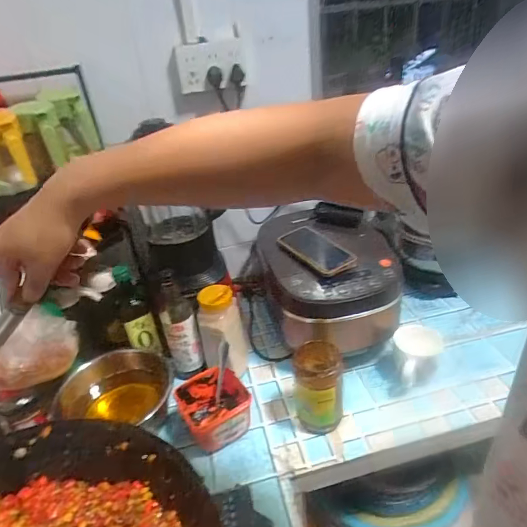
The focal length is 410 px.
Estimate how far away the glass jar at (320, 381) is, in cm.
70.9
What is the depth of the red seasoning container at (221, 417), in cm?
73.2
